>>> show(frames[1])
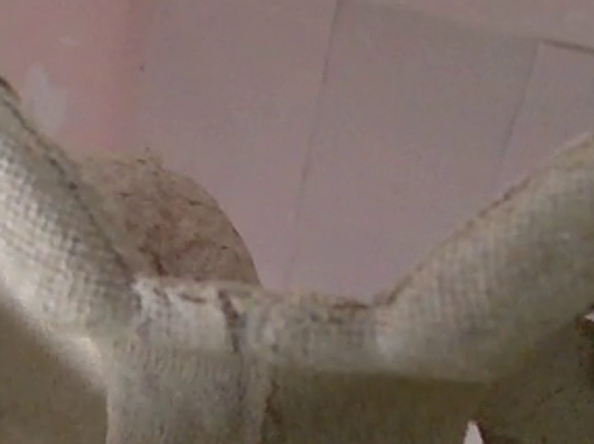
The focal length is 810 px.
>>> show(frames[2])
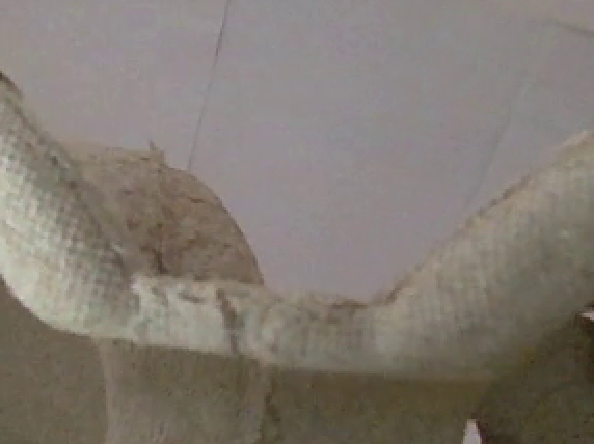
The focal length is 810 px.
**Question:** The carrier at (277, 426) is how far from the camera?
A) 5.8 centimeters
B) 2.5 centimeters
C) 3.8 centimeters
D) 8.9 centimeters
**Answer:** A) 5.8 centimeters

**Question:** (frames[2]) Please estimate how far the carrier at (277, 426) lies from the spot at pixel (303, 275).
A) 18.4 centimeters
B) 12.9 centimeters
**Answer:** B) 12.9 centimeters

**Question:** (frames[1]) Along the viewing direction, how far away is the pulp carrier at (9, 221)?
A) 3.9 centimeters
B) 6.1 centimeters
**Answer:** B) 6.1 centimeters

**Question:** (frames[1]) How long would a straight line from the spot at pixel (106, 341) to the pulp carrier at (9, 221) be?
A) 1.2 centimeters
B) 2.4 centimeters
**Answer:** A) 1.2 centimeters

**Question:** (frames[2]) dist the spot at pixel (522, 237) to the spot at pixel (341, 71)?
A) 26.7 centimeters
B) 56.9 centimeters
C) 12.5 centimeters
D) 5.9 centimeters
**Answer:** C) 12.5 centimeters

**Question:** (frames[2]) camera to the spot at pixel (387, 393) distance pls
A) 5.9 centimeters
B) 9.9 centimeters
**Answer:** A) 5.9 centimeters

